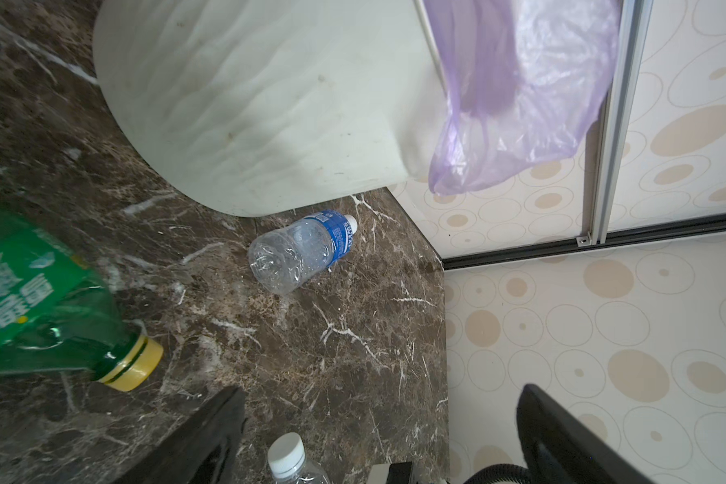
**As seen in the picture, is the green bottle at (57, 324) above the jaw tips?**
Yes.

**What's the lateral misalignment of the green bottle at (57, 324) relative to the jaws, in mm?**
162 millimeters left or so.

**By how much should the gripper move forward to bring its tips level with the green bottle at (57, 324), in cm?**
About 4.7 centimeters, forward only.

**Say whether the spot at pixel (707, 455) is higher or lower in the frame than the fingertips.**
In the frame, the spot at pixel (707, 455) appears lower than the fingertips.

